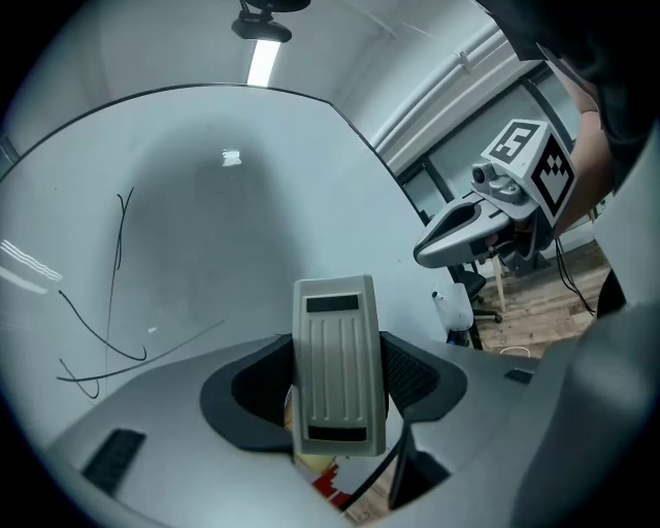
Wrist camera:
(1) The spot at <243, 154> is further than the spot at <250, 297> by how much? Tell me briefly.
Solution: Close to 5.1 cm.
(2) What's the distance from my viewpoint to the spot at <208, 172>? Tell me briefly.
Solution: The depth is 17.0 cm.
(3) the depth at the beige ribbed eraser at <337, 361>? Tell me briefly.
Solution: Looks like 7.5 cm.
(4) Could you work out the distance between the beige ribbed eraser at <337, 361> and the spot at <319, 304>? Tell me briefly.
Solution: About 3.3 cm, straight-line.
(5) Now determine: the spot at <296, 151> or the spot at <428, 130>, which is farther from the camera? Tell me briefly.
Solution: the spot at <428, 130>
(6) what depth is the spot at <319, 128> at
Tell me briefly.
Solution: The depth is 36.0 cm.
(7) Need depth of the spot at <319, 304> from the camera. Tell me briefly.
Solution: Estimated at 8.8 cm.
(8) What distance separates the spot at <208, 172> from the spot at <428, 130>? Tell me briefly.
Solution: Just about 197.7 cm.
